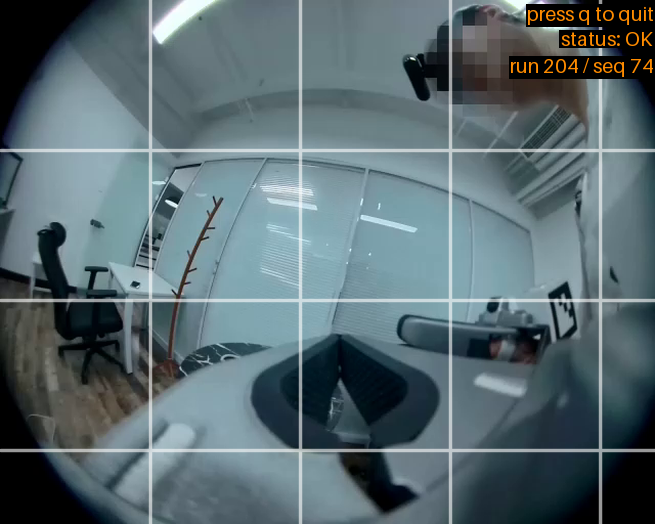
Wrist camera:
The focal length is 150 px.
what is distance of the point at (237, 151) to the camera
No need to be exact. It's roughly 5 ft from the lens.
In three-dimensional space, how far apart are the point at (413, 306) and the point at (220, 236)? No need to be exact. My estimate is 6 ft.
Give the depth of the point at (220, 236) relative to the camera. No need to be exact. Maybe 4 ft.
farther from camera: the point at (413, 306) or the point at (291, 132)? I'd go with the point at (291, 132).
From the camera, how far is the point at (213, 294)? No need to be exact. It's about 4 ft away.
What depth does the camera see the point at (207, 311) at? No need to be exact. Estimated at 4 ft.
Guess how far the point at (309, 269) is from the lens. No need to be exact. Roughly 4 ft.
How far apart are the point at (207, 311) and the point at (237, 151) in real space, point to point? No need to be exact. Best guess: 6 ft.
